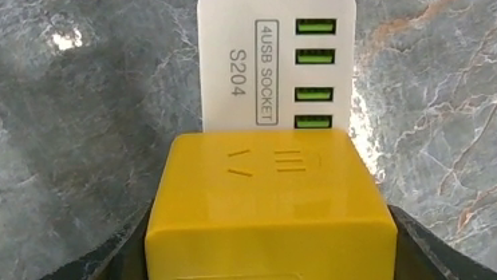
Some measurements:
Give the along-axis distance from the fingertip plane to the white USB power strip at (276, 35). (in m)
0.046 meters
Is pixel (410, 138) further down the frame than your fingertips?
No
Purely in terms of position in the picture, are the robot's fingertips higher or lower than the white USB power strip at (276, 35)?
Lower
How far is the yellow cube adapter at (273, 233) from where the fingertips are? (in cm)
3.2 centimeters
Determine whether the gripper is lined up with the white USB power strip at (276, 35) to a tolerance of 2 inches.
Yes
